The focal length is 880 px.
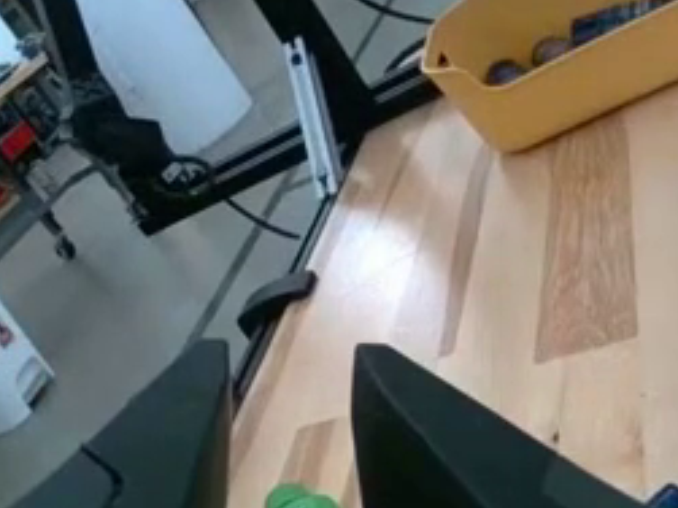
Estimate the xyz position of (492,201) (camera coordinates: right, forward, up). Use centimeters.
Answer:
(9.4, 56.9, 3.3)

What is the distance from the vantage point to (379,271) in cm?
57.2

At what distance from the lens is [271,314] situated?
0.61m

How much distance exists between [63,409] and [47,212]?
80.79 inches

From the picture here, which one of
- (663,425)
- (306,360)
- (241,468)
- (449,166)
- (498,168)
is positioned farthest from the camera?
(449,166)

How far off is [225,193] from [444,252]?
0.42 metres

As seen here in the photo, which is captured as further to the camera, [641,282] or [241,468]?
[241,468]

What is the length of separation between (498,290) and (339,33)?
0.44m

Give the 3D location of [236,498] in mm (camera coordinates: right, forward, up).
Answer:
(-54, 450, -125)

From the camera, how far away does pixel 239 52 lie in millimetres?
5637

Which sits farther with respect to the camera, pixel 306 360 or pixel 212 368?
pixel 306 360

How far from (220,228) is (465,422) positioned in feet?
12.16

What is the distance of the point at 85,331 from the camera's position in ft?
11.67

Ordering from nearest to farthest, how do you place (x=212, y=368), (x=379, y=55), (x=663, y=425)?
(x=212, y=368), (x=663, y=425), (x=379, y=55)

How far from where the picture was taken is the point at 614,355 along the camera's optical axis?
1.285 feet

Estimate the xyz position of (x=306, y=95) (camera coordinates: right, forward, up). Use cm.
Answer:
(-3.1, 77.4, 13.9)

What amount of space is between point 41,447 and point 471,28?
8.462 feet

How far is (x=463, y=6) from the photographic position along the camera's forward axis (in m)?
0.67

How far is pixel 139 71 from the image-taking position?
5142mm

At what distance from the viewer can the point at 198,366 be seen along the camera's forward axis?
0.10 metres

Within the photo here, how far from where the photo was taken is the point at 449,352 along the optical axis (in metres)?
0.46

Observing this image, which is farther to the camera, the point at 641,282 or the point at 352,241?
the point at 352,241

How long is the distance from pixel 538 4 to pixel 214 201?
0.40 metres
